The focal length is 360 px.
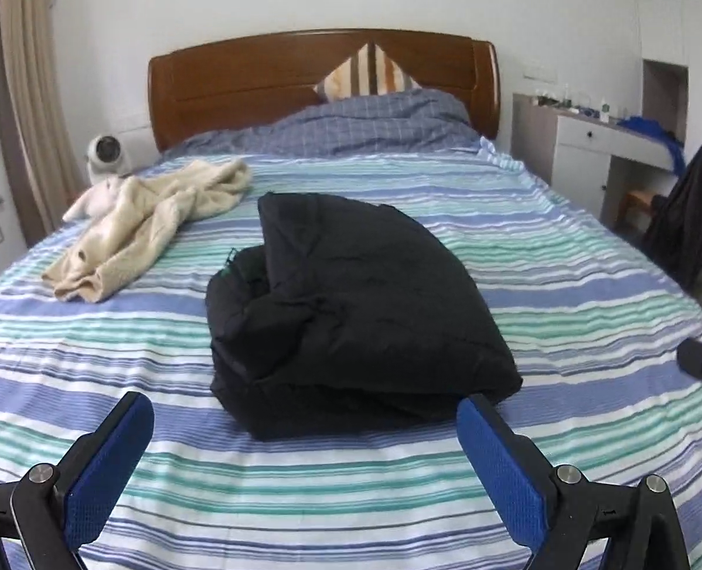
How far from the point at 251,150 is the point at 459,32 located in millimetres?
1251

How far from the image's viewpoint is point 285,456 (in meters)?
0.258

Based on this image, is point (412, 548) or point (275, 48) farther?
point (275, 48)

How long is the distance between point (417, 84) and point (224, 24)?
995mm

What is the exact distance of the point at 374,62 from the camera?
1.428 metres

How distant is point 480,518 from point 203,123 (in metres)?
1.807

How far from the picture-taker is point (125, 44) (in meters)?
1.355

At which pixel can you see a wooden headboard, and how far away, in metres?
(248, 81), 1.460 metres

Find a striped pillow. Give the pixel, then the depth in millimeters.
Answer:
(365, 71), 1430 millimeters

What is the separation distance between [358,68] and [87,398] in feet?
5.235

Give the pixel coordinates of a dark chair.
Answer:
[692, 209]

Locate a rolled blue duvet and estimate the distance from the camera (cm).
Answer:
(353,130), 134.5 cm

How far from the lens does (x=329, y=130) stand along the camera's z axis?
1.368 metres

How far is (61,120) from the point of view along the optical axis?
1.475 metres

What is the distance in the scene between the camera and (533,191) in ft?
3.084

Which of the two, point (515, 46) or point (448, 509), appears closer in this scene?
point (448, 509)

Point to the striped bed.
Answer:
(306, 496)

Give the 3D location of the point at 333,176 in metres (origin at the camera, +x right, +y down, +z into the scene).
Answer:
(-0.048, -0.332, 1.075)

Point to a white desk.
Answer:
[598,150]

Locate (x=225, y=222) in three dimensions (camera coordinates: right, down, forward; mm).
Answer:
(-281, -144, 782)

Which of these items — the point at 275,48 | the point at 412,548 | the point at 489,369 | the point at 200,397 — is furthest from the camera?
the point at 275,48

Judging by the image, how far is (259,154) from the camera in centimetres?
139.9

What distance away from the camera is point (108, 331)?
425 millimetres
